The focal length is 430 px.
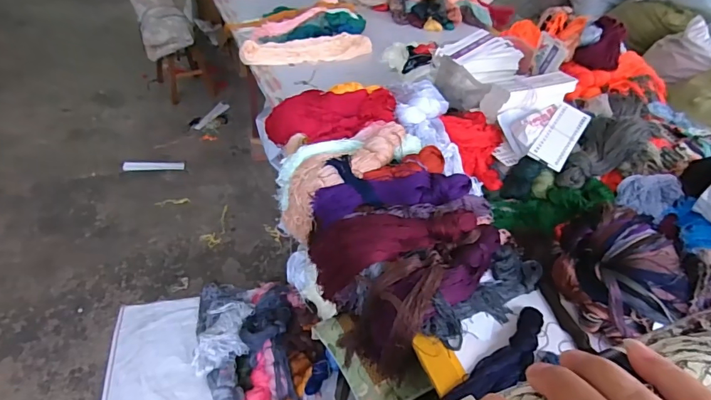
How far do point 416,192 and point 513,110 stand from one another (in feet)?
1.466

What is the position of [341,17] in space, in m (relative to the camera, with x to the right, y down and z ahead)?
(-0.063, -0.809, 1.927)

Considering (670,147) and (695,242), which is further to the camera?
(670,147)

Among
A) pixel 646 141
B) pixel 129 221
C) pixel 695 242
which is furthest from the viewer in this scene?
pixel 129 221

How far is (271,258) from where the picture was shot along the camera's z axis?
5.766 feet

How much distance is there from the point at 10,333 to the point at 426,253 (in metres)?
1.417

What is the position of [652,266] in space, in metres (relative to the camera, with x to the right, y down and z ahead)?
(0.543, 0.122, 0.793)

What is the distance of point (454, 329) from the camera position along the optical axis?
2.705 feet

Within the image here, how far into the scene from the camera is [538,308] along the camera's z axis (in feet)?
2.902

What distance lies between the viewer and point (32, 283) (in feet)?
5.143

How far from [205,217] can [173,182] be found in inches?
12.63

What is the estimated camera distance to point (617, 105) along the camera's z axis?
136.5cm

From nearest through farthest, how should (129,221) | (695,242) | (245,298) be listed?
(695,242), (245,298), (129,221)

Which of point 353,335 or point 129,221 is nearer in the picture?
point 353,335

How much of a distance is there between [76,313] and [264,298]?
66.3 centimetres

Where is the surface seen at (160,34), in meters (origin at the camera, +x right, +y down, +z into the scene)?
(-1.022, -0.868, 2.269)

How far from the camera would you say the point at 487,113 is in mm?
1256

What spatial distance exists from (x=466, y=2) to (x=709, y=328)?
2.247 m

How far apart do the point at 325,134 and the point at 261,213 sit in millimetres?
838

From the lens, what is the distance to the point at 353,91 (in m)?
1.282

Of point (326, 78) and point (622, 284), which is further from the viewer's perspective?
point (326, 78)

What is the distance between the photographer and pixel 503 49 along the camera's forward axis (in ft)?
4.666

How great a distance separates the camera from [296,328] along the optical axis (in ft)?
4.626
